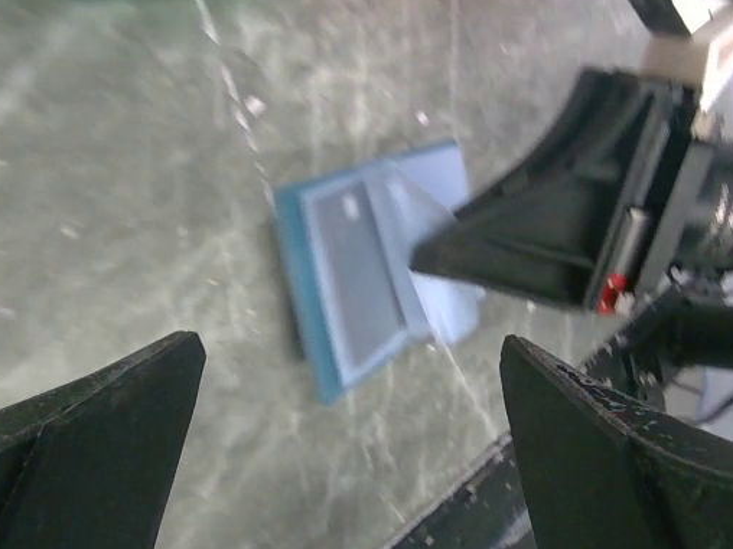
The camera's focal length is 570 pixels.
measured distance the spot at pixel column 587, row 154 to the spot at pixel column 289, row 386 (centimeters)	18.0
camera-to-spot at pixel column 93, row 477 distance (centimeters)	9.6
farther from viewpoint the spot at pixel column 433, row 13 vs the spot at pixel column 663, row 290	spot at pixel column 663, row 290
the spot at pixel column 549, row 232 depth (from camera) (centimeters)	24.6
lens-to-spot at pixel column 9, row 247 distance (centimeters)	21.7
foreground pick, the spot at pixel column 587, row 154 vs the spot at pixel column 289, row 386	spot at pixel column 587, row 154
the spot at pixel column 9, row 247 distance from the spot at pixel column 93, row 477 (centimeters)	15.8
